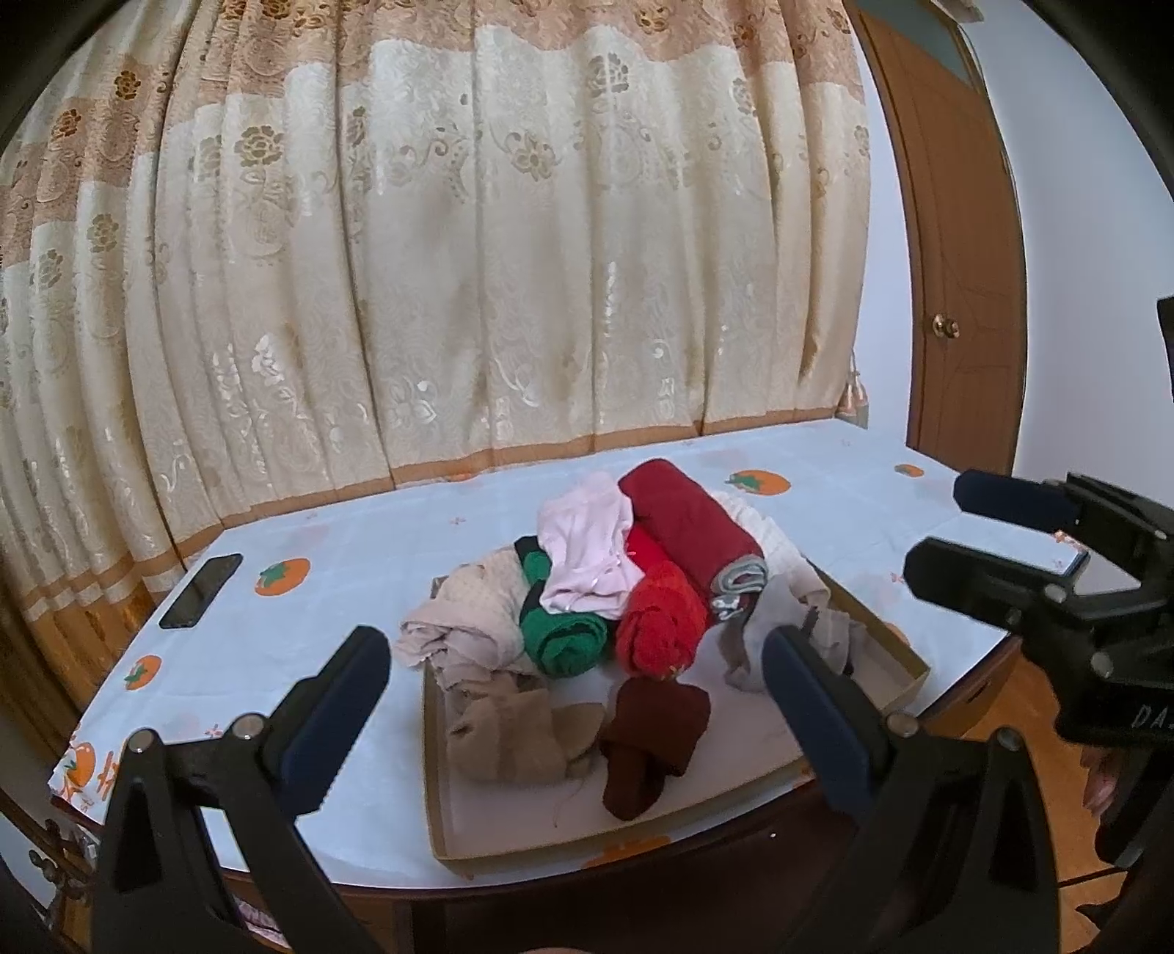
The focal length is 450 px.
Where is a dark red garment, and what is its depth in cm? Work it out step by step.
Pixel: (674, 508)
Opposite edges: (661, 544), (712, 499)
Span in the image = √((712 − 661)² + (544 − 499)²) = 68 px
Actual span ≈ 5.4 cm
Depth = focal length × actual span ÷ span in the image = 450 × 5.4 ÷ 68 = 35.7 cm
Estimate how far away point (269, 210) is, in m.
0.420
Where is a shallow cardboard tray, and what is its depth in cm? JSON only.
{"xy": [748, 746], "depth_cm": 22.3}
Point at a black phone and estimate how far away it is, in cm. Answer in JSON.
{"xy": [213, 574], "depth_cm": 46.1}
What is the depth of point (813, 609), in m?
0.259
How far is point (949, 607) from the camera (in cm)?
9.2
